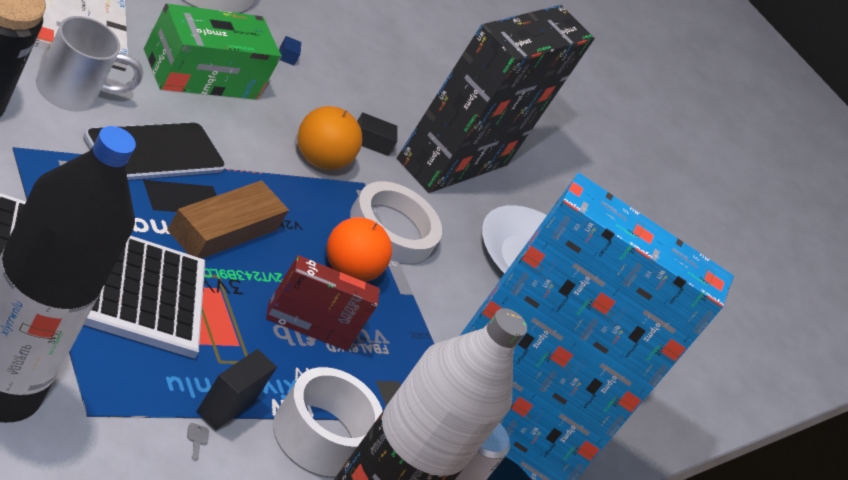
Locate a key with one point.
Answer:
(197, 437)

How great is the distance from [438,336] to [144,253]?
13.53 inches

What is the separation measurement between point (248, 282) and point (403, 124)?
41.4cm

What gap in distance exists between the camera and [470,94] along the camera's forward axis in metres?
2.014

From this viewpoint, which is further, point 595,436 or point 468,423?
point 595,436

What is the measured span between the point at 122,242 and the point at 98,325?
0.258m

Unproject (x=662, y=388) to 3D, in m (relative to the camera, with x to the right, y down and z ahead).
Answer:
(0.275, 0.171, 2.040)

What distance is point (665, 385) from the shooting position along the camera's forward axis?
2.047 meters

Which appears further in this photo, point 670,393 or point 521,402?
point 670,393

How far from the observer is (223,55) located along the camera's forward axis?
1.983 m

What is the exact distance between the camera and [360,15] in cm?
229.2

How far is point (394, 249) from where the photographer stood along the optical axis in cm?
195.7

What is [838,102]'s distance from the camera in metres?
2.767

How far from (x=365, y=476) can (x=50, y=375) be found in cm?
28.9

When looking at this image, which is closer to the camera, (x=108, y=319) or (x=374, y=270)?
(x=108, y=319)

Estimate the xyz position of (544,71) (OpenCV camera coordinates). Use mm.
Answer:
(140, -195, 2048)

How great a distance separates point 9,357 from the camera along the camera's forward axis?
150.0 cm

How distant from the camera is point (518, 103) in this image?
6.787 feet
